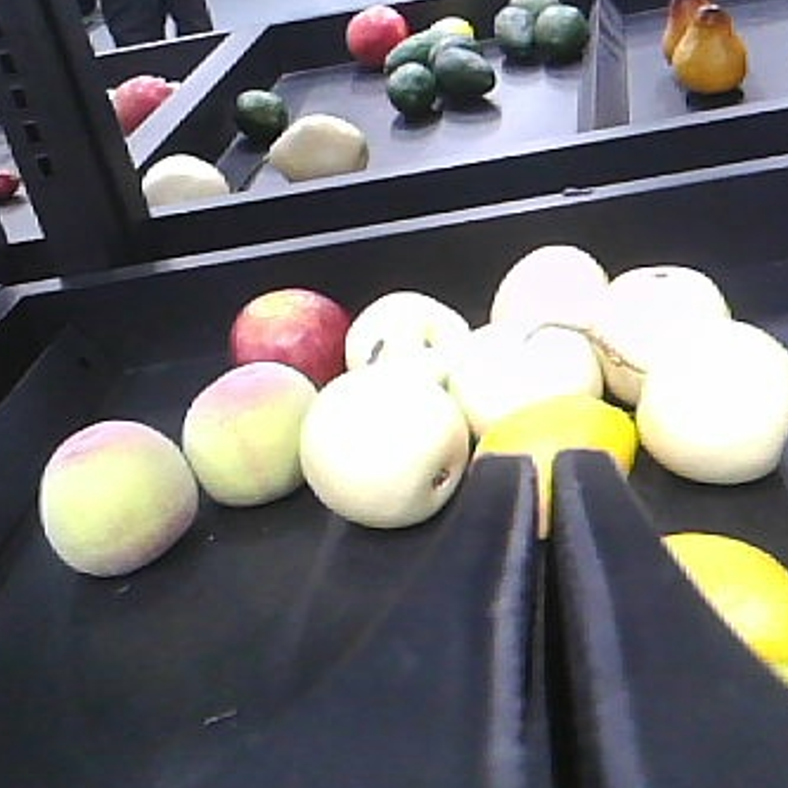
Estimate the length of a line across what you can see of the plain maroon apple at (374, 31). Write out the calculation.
True size ≈ 8.4 cm
Endpoints: (352, 57), (394, 9)
Apparent size = √((394 − 352)² + (57 − 9)²) = 64 px
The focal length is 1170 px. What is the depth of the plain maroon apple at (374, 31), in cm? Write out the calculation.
Depth = focal length × true size ÷ apparent size = 1170 × 8.4 ÷ 64 = 153.6 cm
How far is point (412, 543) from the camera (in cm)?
59.9
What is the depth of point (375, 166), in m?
1.166
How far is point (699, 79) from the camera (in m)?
1.162
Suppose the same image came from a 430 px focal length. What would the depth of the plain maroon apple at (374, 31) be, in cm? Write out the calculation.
Depth = focal length × true size ÷ apparent size = 430 × 8.4 ÷ 64 = 56.4 cm
